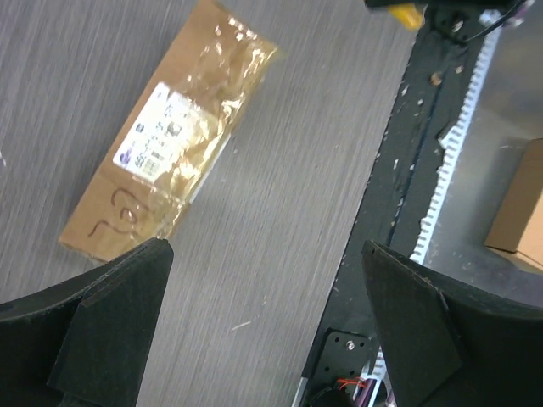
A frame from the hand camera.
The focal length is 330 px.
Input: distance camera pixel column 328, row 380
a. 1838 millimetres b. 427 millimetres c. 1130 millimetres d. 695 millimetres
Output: b
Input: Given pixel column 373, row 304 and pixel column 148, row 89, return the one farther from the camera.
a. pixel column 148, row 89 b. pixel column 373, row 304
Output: a
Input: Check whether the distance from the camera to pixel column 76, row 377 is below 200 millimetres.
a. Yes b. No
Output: a
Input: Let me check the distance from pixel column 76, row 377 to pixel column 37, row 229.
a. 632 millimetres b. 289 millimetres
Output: b
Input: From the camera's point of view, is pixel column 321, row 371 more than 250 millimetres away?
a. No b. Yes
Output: b
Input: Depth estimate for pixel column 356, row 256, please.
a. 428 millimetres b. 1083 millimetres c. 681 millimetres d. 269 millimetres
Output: a
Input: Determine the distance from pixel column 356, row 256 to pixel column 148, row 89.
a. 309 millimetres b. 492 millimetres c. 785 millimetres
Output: a
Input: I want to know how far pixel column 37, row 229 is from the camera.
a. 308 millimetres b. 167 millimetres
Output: a
